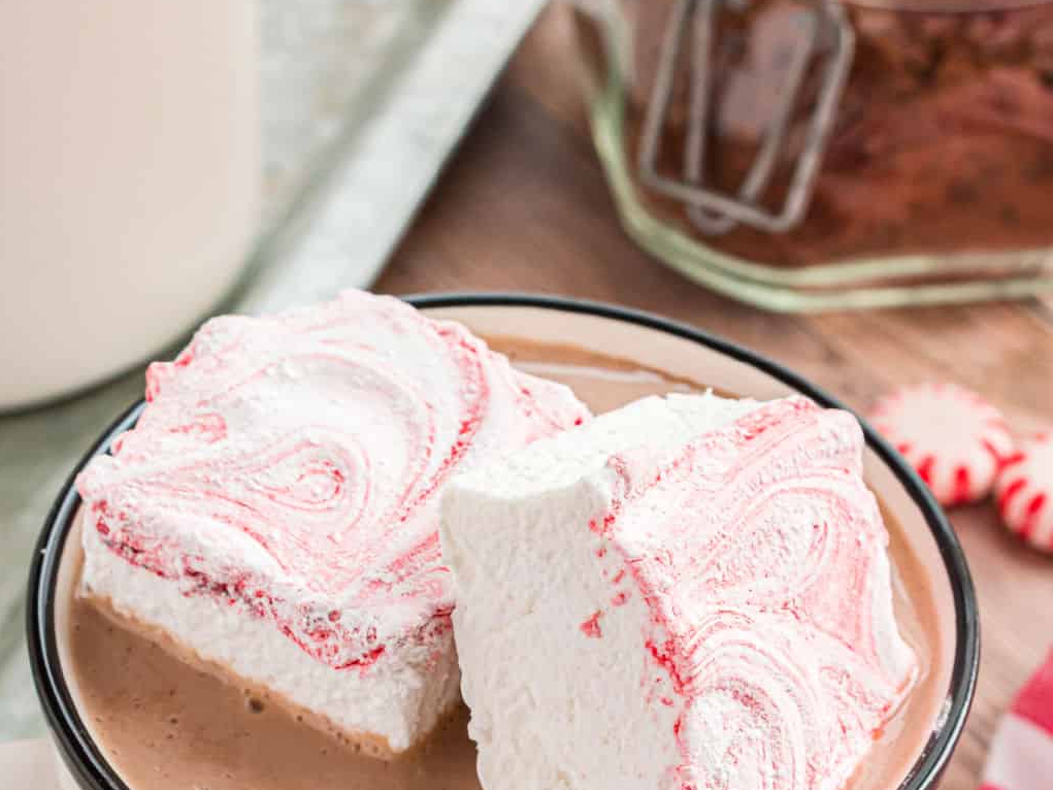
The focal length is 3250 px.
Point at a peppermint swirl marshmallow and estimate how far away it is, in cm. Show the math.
Position in the image: (309, 503)
Endpoints: (191, 652), (454, 325)
Apparent size = √((454 - 191)² + (652 - 325)²) = 420 px
True size ≈ 4.2 cm
Distance from the camera = focal length × true size / apparent size = 3250 × 4.2 / 420 = 32.5 cm
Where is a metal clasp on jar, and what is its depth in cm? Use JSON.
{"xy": [792, 86], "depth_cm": 46.4}
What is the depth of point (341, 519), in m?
0.33
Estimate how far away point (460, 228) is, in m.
0.52
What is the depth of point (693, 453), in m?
0.31
